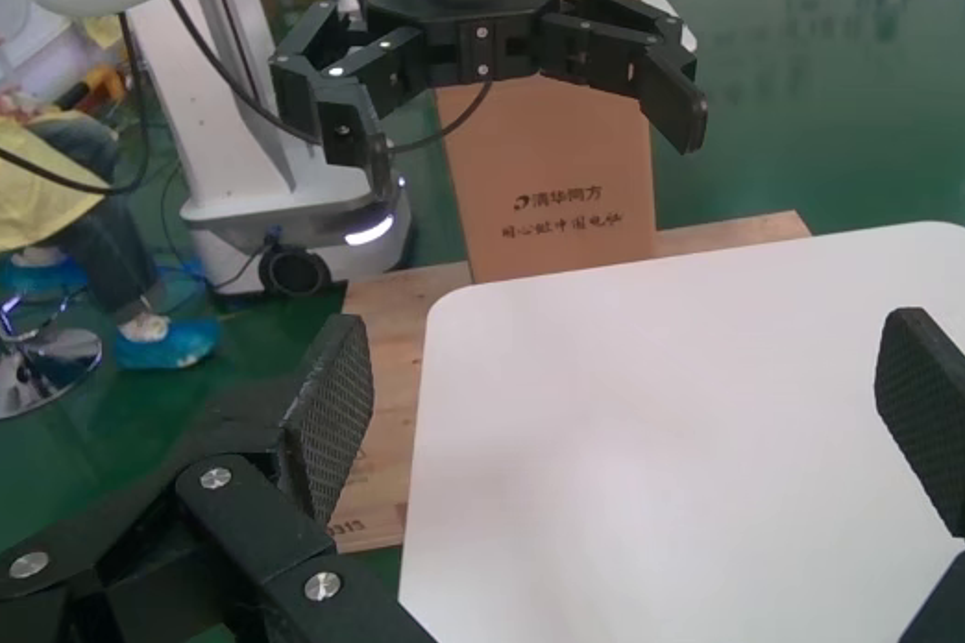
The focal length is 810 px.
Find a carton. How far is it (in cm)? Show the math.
Location: (559, 193)
Edges: (454, 188), (651, 160)
Size in pixels = sqrt((651 - 454)^2 + (188 - 160)^2) = 199 px
Physical size: about 37.0 cm
Depth = focal length * physical size / size in pixels = 810 * 37.0 / 199 = 150.6 cm
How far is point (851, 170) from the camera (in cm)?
229.0
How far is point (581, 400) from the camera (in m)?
0.680
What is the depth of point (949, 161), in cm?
229.6
